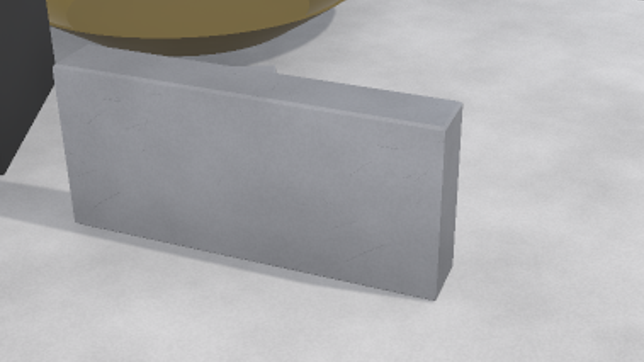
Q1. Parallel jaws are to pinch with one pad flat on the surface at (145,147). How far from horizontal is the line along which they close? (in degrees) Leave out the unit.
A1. 0

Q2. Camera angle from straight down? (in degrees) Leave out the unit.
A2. 61

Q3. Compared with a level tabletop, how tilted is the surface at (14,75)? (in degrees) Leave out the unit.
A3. 90

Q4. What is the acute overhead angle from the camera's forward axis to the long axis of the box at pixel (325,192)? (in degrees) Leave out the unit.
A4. 68

